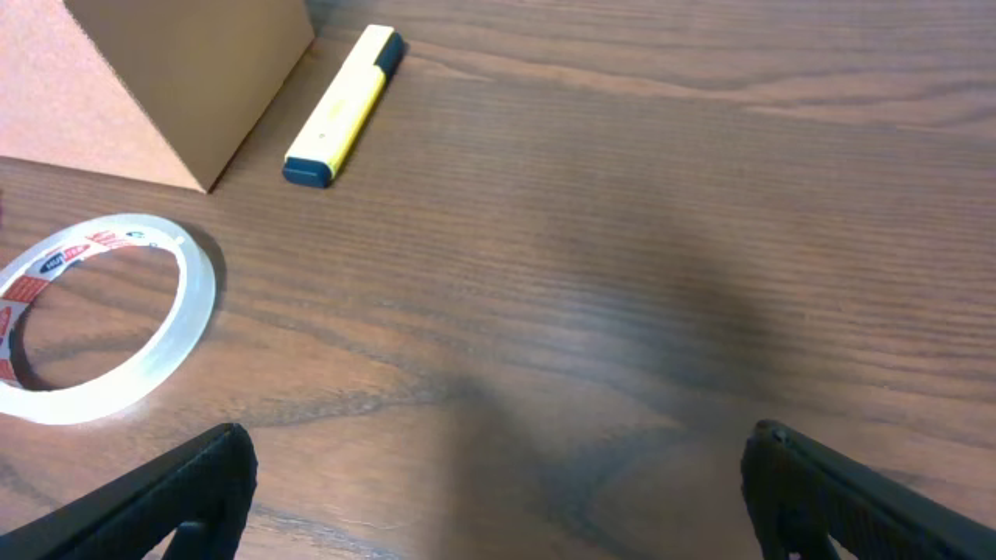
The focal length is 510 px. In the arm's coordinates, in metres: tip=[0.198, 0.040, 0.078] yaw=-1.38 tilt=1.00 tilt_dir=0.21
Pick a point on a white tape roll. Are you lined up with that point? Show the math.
White tape roll: at (73, 405)
Where the gripper would land if it went straight down: (503, 524)
Offset right in the image ≈ -0.162 m
Offset up in the image ≈ 0.038 m
Image right, in the arm's axes = (cos(yaw), sin(yaw)) = (cos(-1.38), sin(-1.38)) = (0.190, -0.982)
Image up, in the arm's axes = (-sin(yaw), cos(yaw)) = (0.982, 0.190)
Move = offset right × image right + offset up × image up = -0.162 × (0.190, -0.982) + 0.038 × (0.982, 0.190) = (0.007, 0.166) m
Goal = tip + move = (0.198, 0.040) + (0.007, 0.166) = (0.205, 0.206) m
Length of the move = √(0.007² + 0.166²) = 0.166 m
Lined up (within 0.02 m)? 0.166 ≥ 0.02, so no
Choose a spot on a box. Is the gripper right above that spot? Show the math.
Box: at (143, 78)
Where the gripper would land if it went straight down: (503, 524)
Offset right in the image ≈ -0.143 m
Offset up in the image ≈ 0.154 m
Image right, in the arm's axes = (cos(yaw), sin(yaw)) = (cos(-1.38), sin(-1.38)) = (0.190, -0.982)
Image up, in the arm's axes = (-sin(yaw), cos(yaw)) = (0.982, 0.190)
Move = offset right × image right + offset up × image up = -0.143 × (0.190, -0.982) + 0.154 × (0.982, 0.190) = (0.124, 0.170) m
Goal = tip + move = (0.198, 0.040) + (0.124, 0.170) = (0.322, 0.210) m
Length of the move = √(0.124² + 0.170²) = 0.210 m
Lined up (within 0.02 m)? 0.210 ≥ 0.02, so no
